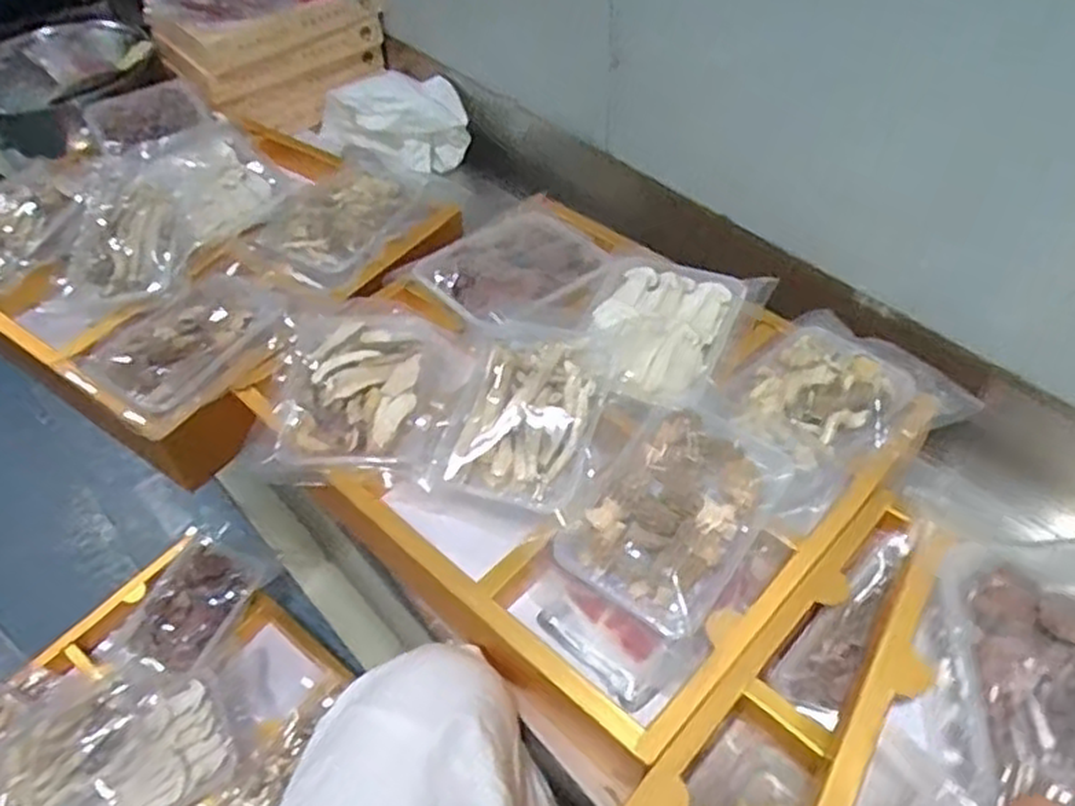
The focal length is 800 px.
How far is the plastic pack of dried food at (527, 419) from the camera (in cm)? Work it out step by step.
Endpoints: (548, 327), (493, 502)
True span ≈ 14.2 cm
Span in pixels = √((548 - 493)² + (502 - 327)²) = 183 px
Distance from the camera = focal length × true span / span in pixels = 800 × 14.2 / 183 = 62.1 cm
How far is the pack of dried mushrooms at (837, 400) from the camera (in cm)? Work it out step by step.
Endpoints: (724, 387), (981, 407)
True span ≈ 20.9 cm
Span in pixels = √((981 - 724)² + (407 - 387)²) = 258 px
Distance from the camera = focal length × true span / span in pixels = 800 × 20.9 / 258 = 64.8 cm
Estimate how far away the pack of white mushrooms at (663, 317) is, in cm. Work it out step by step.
Endpoints: (521, 317), (758, 317)
True span ≈ 20.8 cm
Span in pixels = 758 - 521 = 237 px
Distance from the camera = focal length × true span / span in pixels = 800 × 20.8 / 237 = 70.2 cm
